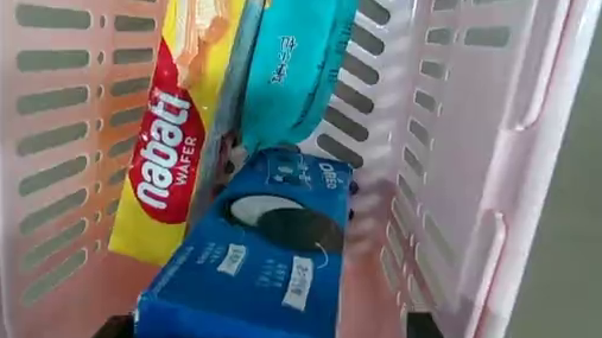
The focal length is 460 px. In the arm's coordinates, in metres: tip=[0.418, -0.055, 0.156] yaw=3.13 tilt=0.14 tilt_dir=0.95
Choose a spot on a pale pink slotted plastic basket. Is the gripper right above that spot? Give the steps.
Pale pink slotted plastic basket: pixel (584, 48)
Going straight down, the gripper lands at: (275, 317)
Offset right in the image ≈ 0.091 m
Offset up in the image ≈ 0.088 m
Image right, in the arm's axes = (cos(yaw), sin(yaw)) = (cos(3.13), sin(3.13)) = (-1.000, 0.012)
Image up, in the arm's axes = (-sin(yaw), cos(yaw)) = (-0.012, -1.000)
Move = offset right × image right + offset up × image up = 0.091 × (-1.000, 0.012) + 0.088 × (-0.012, -1.000) = (-0.092, -0.087) m
New position = tip + move = (0.418, -0.055) + (-0.092, -0.087) = (0.326, -0.142) m
Length of the move = √((-0.092)² + (-0.087)²) = 0.127 m
Lined up (within 0.02 m)? 0.127 ≥ 0.02, so no
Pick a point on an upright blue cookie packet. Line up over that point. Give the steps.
Upright blue cookie packet: pixel (246, 304)
Going straight down, the gripper lands at: (275, 317)
Offset right in the image ≈ -0.006 m
Offset up in the image ≈ 0.015 m
Image right, in the arm's axes = (cos(yaw), sin(yaw)) = (cos(3.13), sin(3.13)) = (-1.000, 0.012)
Image up, in the arm's axes = (-sin(yaw), cos(yaw)) = (-0.012, -1.000)
Move = offset right × image right + offset up × image up = -0.006 × (-1.000, 0.012) + 0.015 × (-0.012, -1.000) = (0.006, -0.015) m
New position = tip + move = (0.418, -0.055) + (0.006, -0.015) = (0.424, -0.070) m
Length of the move = √(0.006² + (-0.015)²) = 0.016 m
Lined up before moving (within 0.02 m)? 0.016 < 0.02, so yes
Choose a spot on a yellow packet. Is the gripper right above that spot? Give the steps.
Yellow packet: pixel (196, 71)
Going straight down, the gripper lands at: (275, 317)
Offset right in the image ≈ -0.039 m
Offset up in the image ≈ 0.081 m
Image right, in the arm's axes = (cos(yaw), sin(yaw)) = (cos(3.13), sin(3.13)) = (-1.000, 0.012)
Image up, in the arm's axes = (-sin(yaw), cos(yaw)) = (-0.012, -1.000)
Move = offset right × image right + offset up × image up = -0.039 × (-1.000, 0.012) + 0.081 × (-0.012, -1.000) = (0.038, -0.081) m
New position = tip + move = (0.418, -0.055) + (0.038, -0.081) = (0.456, -0.136) m
Length of the move = √(0.038² + (-0.081)²) = 0.089 m
Lined up (within 0.02 m)? 0.089 ≥ 0.02, so no
